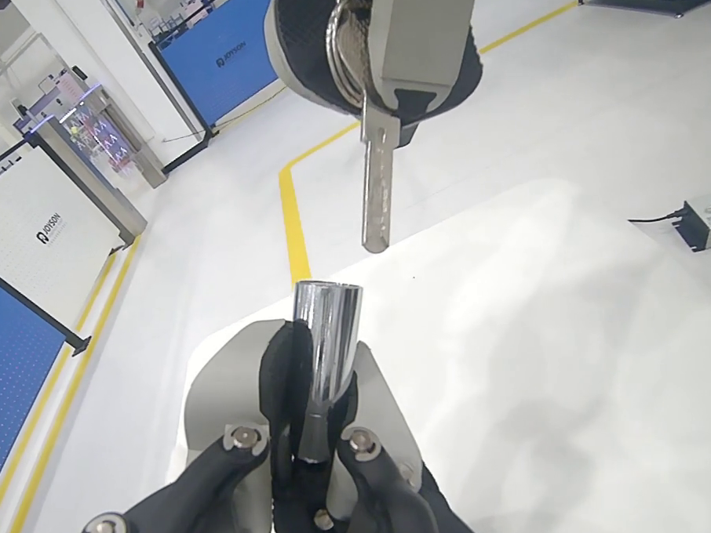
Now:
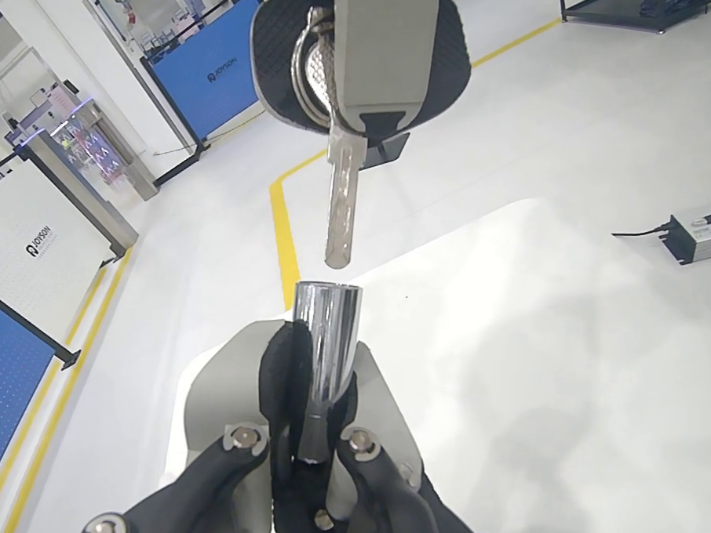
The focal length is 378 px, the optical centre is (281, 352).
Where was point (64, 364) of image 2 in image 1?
[75, 350]
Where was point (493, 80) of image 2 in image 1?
[506, 64]
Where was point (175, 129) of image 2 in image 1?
[183, 115]
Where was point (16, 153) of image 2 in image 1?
[25, 140]
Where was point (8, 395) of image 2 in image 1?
[20, 380]
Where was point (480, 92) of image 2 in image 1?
[494, 76]
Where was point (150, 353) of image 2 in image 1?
[159, 339]
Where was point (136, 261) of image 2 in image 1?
[145, 248]
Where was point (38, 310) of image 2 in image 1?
[48, 297]
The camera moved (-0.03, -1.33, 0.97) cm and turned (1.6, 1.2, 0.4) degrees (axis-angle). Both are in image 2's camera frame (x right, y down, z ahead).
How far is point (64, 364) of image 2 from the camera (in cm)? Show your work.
Same point in image 1: (75, 350)
Lens distortion: small
Corrected for the turn = (75, 350) rotated by (-1.6, -1.2, -0.4) degrees = (65, 362)
Parallax in y = 362 - 364 = -2 px, too small to triangulate
Estimated depth ≈ 268.2 cm
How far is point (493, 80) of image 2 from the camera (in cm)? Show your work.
Same point in image 1: (506, 64)
Lens distortion: too large to triangulate
Estimated depth ≈ 212.3 cm
